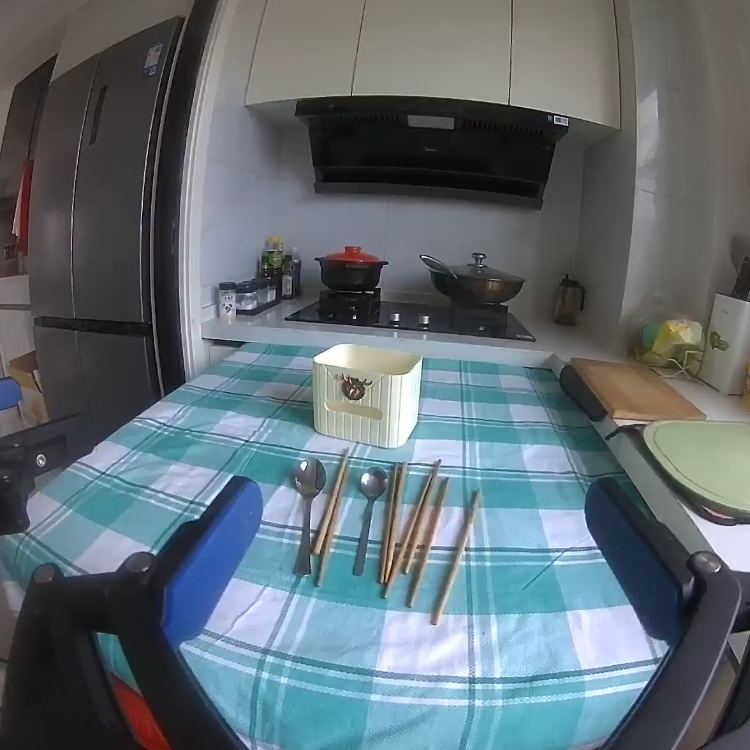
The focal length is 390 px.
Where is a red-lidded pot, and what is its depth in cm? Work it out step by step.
Position in the image: (352, 270)
Edge pixels: (320, 268), (381, 268)
Size in the image = 381 − 320 = 61 px
True size ≈ 20.6 cm
Depth = focal length × true size ÷ size in the image = 390 × 20.6 ÷ 61 = 131.7 cm
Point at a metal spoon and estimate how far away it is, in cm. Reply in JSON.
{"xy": [309, 474], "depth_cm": 49.4}
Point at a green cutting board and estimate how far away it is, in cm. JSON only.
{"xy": [749, 472], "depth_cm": 42.3}
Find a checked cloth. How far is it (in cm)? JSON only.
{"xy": [536, 656], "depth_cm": 26.4}
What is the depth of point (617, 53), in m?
0.91
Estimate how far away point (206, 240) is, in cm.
101.2
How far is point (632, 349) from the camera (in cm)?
108.5
